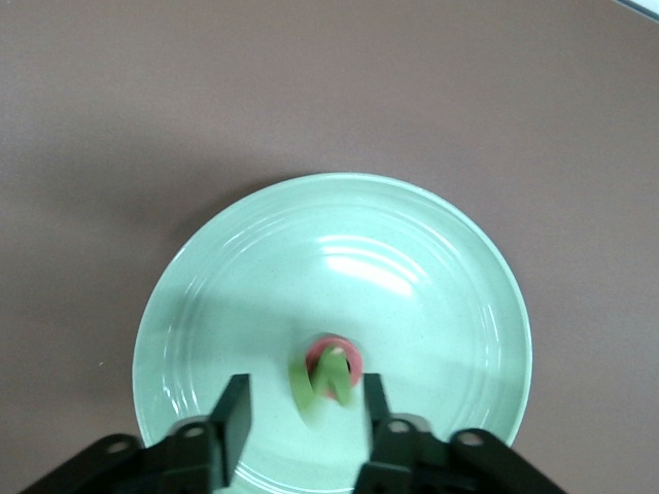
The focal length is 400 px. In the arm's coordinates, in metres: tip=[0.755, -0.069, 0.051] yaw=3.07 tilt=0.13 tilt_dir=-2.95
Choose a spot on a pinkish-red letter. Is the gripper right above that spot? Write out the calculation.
Pinkish-red letter: pixel (349, 353)
Where the gripper would land: (299, 355)
Offset right in the image ≈ 0.026 m
Offset up in the image ≈ 0.000 m
Image right, in the arm's axes = (cos(yaw), sin(yaw)) = (cos(3.07), sin(3.07)) = (-0.997, 0.072)
Image up, in the arm's axes = (-sin(yaw), cos(yaw)) = (-0.072, -0.997)
Move = offset right × image right + offset up × image up = 0.026 × (-0.997, 0.072) + 0.000 × (-0.072, -0.997) = (-0.026, 0.002) m
Target = tip + move = (0.755, -0.069) + (-0.026, 0.002) = (0.729, -0.067) m
Distance to move = √((-0.026)² + 0.002²) = 0.026 m
Lined up (within 0.02 m)? 0.026 ≥ 0.02, so no
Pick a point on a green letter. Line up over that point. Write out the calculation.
Green letter: pixel (327, 379)
Where the gripper would land: (299, 355)
Offset right in the image ≈ 0.014 m
Offset up in the image ≈ -0.011 m
Image right, in the arm's axes = (cos(yaw), sin(yaw)) = (cos(3.07), sin(3.07)) = (-0.997, 0.072)
Image up, in the arm's axes = (-sin(yaw), cos(yaw)) = (-0.072, -0.997)
Move = offset right × image right + offset up × image up = 0.014 × (-0.997, 0.072) + (-0.011) × (-0.072, -0.997) = (-0.013, 0.012) m
Target = tip + move = (0.755, -0.069) + (-0.013, 0.012) = (0.742, -0.057) m
Distance to move = √((-0.013)² + 0.012²) = 0.018 m
Lined up before moving (within 0.02 m)? 0.018 < 0.02, so yes
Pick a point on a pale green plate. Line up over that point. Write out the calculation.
Pale green plate: pixel (206, 298)
Where the gripper would land: (299, 355)
Offset right in the image ≈ -0.045 m
Offset up in the image ≈ 0.033 m
Image right, in the arm's axes = (cos(yaw), sin(yaw)) = (cos(3.07), sin(3.07)) = (-0.997, 0.072)
Image up, in the arm's axes = (-sin(yaw), cos(yaw)) = (-0.072, -0.997)
Move = offset right × image right + offset up × image up = -0.045 × (-0.997, 0.072) + 0.033 × (-0.072, -0.997) = (0.042, -0.036) m
Target = tip + move = (0.755, -0.069) + (0.042, -0.036) = (0.797, -0.105) m
Distance to move = √(0.042² + (-0.036)²) = 0.055 m
Lined up before moving (within 0.02 m)? 0.055 ≥ 0.02, so no
